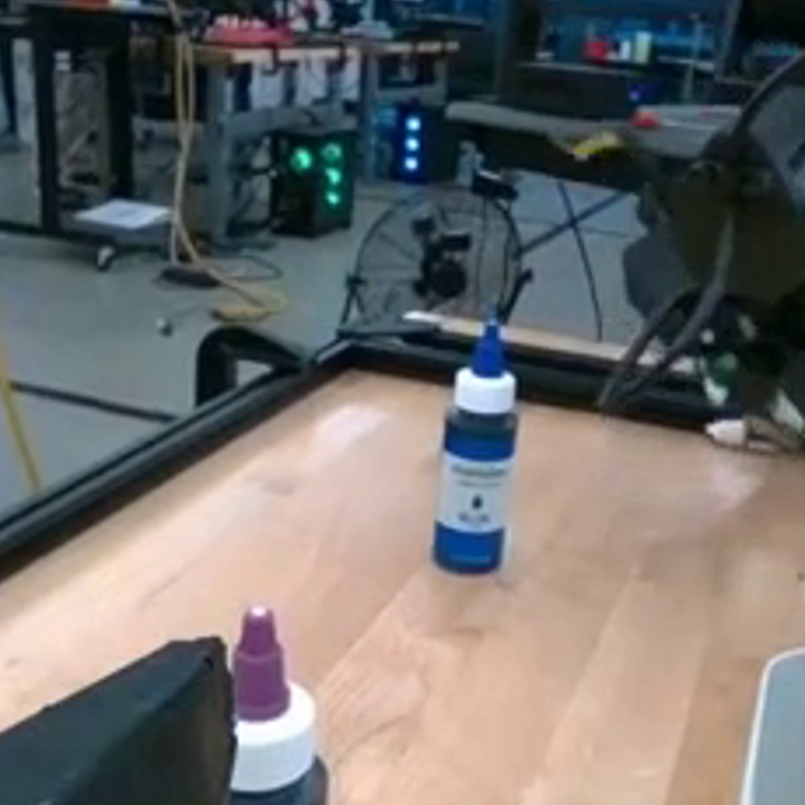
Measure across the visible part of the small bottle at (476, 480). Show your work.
Real size ≈ 11.4 cm
Endpoints: (467, 573), (492, 322)
Size in the image = √((492 - 467)² + (573 - 322)²) = 252 px
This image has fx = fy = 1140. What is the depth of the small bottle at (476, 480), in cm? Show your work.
Depth = focal length · real size / size in the image = 1140 · 11.4 / 252 = 51.6 cm
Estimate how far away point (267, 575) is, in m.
0.499
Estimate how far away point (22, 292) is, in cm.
336.2
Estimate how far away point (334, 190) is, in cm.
407.0
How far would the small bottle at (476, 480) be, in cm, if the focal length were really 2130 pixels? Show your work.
Depth = focal length · real size / size in the image = 2130 · 11.4 / 252 = 96.4 cm
